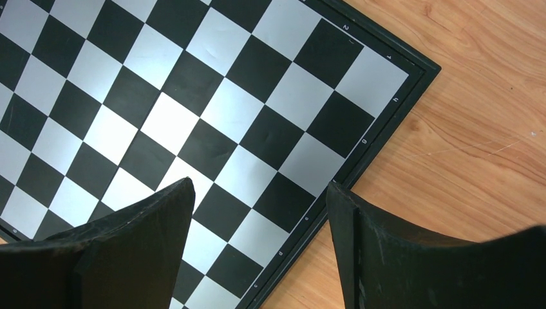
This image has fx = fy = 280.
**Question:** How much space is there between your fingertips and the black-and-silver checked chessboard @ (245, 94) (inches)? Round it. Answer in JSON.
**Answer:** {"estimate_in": 3}

